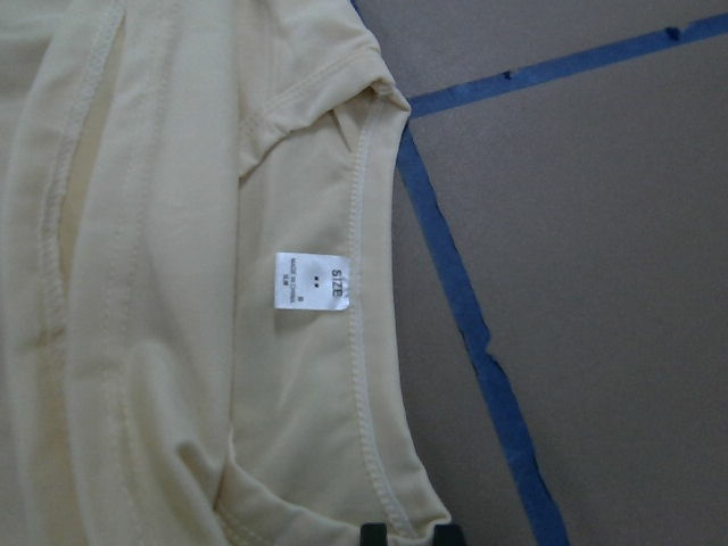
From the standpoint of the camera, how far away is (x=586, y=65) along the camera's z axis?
0.712 ft

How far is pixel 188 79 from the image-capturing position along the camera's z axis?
202mm

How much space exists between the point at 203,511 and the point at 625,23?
0.247 m

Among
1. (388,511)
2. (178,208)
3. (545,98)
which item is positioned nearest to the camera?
(388,511)

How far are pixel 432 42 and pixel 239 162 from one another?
0.325 feet

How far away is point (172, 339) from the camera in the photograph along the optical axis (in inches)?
6.65

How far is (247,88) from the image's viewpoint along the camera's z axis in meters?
0.209

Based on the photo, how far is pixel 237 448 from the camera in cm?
16.2

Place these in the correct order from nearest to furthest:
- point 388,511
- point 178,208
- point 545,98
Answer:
1. point 388,511
2. point 178,208
3. point 545,98

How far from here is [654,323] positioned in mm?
177

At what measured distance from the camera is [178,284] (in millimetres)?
173

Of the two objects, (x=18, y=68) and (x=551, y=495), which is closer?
(x=551, y=495)

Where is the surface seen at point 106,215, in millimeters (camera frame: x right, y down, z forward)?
(-89, -19, 180)

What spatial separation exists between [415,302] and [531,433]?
0.056 meters

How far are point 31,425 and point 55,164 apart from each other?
9.1 centimetres

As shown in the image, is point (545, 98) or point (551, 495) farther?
point (545, 98)

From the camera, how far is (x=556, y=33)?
22.3cm

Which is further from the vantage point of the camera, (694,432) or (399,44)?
(399,44)

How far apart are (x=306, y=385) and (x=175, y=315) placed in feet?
0.158

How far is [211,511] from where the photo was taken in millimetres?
153

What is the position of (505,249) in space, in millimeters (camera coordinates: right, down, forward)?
(50, -8, 188)

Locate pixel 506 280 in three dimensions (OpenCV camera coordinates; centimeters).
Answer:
(4.9, 0.3, 18.4)

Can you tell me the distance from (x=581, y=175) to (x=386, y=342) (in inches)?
3.91
